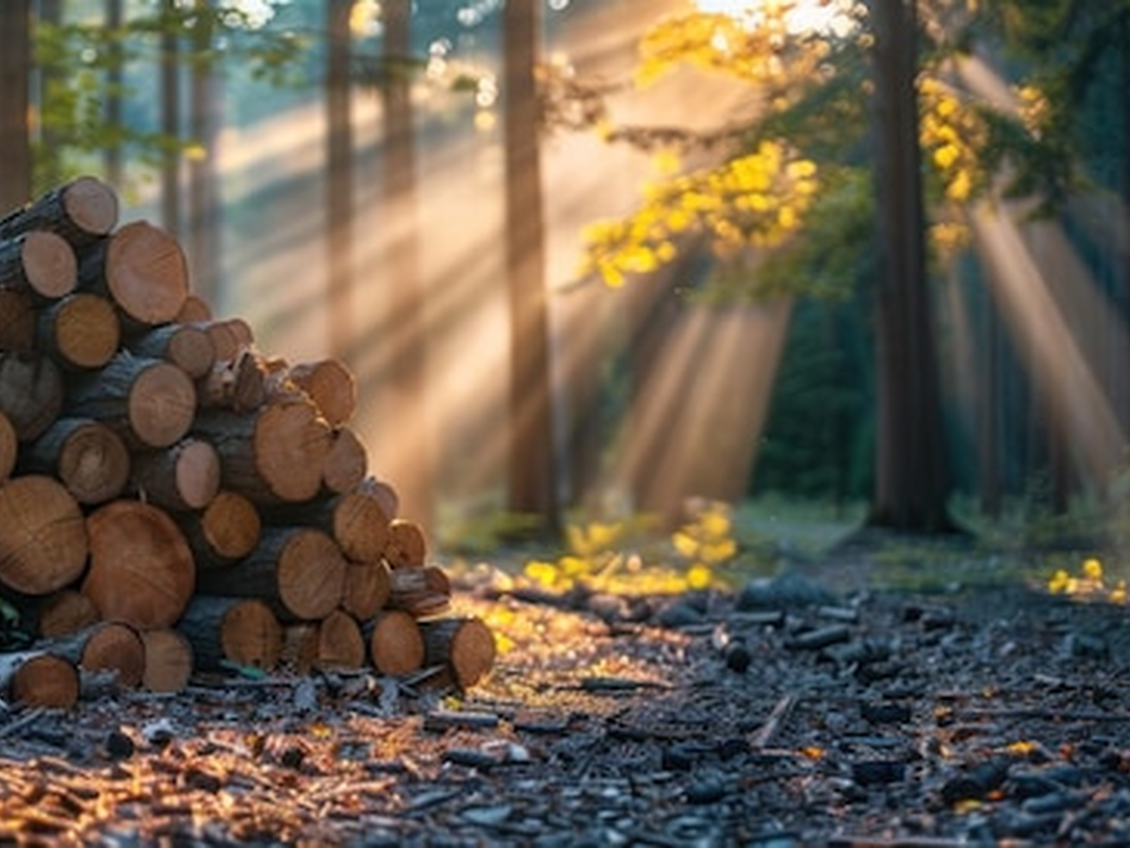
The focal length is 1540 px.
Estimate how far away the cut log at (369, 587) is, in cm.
838.3
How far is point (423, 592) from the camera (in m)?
8.62
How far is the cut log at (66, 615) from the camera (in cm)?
743.8
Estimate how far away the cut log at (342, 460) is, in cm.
828.1
